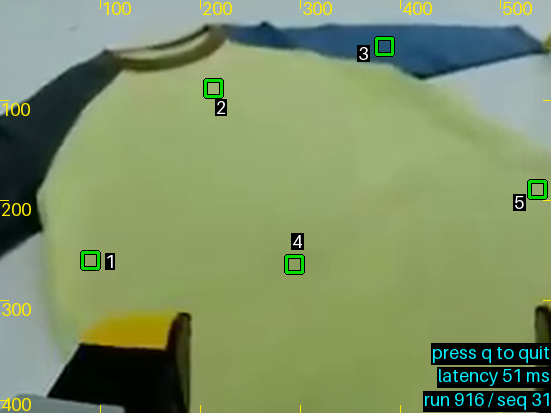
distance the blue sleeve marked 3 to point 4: 318 mm.
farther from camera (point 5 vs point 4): Point 5.
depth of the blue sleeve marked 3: 450 mm.
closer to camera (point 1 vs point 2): Point 1.
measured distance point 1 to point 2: 191 mm.
